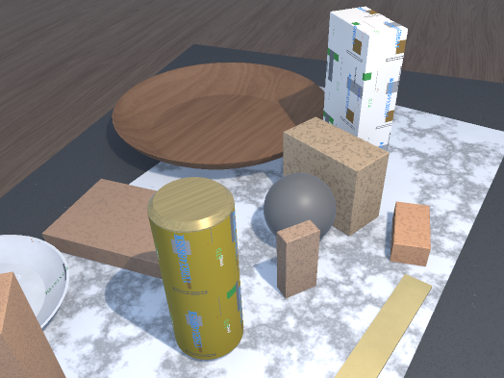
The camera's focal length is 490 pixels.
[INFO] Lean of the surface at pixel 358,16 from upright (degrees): 90
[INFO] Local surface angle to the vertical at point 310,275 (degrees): 0
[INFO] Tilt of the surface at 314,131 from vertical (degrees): 90
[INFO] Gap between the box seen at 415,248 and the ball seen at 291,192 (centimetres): 5.5
